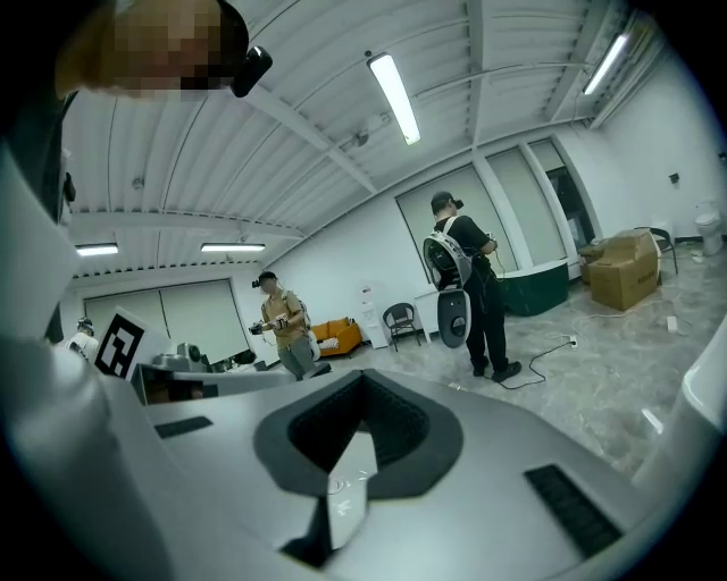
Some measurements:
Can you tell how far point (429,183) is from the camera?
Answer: 2.75 m
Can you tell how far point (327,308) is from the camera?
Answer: 3.83 m
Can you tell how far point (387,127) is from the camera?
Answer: 1.69 m
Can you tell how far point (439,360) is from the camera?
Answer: 1.90 m
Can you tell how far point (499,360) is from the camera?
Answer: 1.13 m
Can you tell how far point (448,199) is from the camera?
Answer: 1.24 m
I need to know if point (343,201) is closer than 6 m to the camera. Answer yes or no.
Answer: Yes
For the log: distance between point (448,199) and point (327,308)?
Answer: 3.22 m
